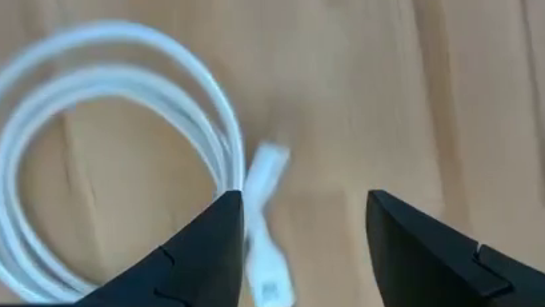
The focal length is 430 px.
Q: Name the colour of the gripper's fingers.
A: Black
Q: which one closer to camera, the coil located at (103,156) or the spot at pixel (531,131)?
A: The spot at pixel (531,131) is closer.
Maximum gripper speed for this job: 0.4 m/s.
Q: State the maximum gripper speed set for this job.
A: The maximum gripper speed is 0.4 m/s.
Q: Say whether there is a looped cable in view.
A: Yes, a looped cable is in view.
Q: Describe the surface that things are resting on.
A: Things are resting on a light brown wooden surface.
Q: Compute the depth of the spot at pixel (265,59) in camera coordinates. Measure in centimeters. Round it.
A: 20 cm, roughly.
